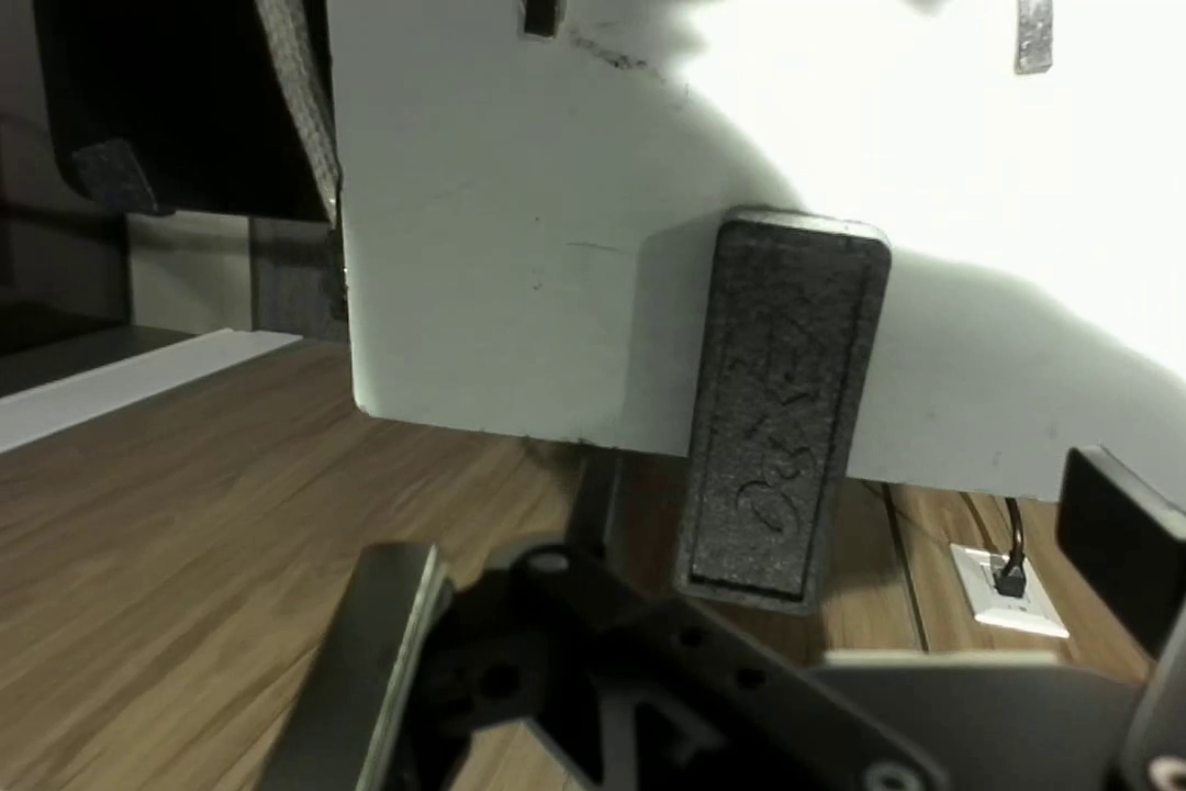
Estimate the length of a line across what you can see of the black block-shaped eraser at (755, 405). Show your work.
Real span ~ 4.7 cm
Edge pixels: (697, 395), (854, 424)
Span in the image = sqrt((854 - 697)**2 + (424 - 395)**2) = 160 px
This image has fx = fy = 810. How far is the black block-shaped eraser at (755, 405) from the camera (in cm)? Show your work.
Depth = focal length * real span / span in the image = 810 * 4.7 / 160 = 23.8 cm
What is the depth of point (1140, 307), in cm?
25.2
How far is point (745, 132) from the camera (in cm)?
25.3
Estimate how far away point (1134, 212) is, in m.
0.24
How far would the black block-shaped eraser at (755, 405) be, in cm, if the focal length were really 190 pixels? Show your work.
Depth = focal length * real span / span in the image = 190 * 4.7 / 160 = 5.6 cm
